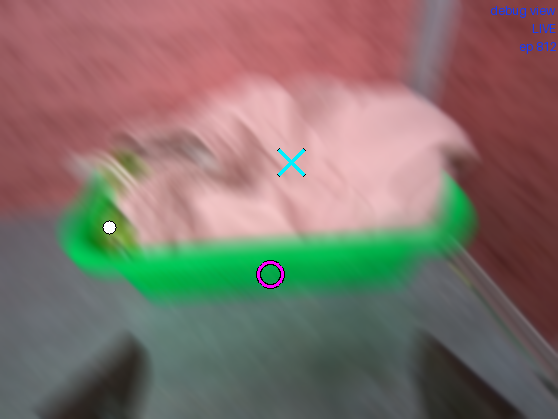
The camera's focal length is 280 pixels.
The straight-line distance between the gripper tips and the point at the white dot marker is 10.0 in.
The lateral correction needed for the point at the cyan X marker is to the right.
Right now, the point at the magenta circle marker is 6.8 in from the gripper tips.
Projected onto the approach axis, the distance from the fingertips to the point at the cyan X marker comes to 11.1 in.
